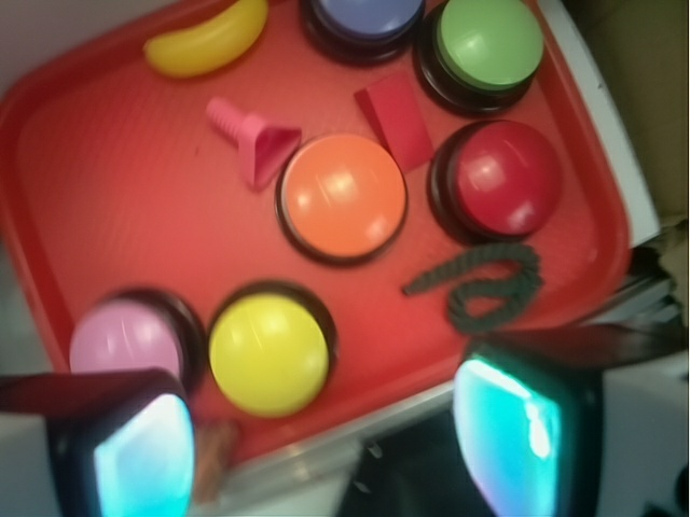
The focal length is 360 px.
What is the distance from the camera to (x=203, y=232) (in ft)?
0.792

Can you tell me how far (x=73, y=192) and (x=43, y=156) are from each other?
36 mm

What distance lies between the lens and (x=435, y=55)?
0.226m

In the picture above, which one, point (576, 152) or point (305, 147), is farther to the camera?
point (576, 152)

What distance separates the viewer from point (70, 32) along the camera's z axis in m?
0.215

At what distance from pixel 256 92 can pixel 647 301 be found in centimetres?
32.7

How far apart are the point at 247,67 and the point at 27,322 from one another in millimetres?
239

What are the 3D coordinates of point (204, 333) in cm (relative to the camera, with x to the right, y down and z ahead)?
(-8.3, 4.7, 23.8)

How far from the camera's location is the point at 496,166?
0.704 ft

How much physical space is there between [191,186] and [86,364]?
0.132 meters

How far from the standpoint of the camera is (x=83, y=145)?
0.239 m

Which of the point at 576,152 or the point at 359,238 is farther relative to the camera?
the point at 576,152

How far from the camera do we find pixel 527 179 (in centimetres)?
21.6

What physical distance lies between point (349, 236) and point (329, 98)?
0.104 meters

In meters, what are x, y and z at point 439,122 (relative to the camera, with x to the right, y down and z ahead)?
(0.078, -0.099, 0.246)

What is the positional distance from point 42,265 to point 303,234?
0.607 ft

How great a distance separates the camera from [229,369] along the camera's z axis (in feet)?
0.692

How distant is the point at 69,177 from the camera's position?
0.238m

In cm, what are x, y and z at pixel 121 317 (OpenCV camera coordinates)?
(-12.7, 3.3, 21.3)

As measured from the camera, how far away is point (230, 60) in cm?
23.5
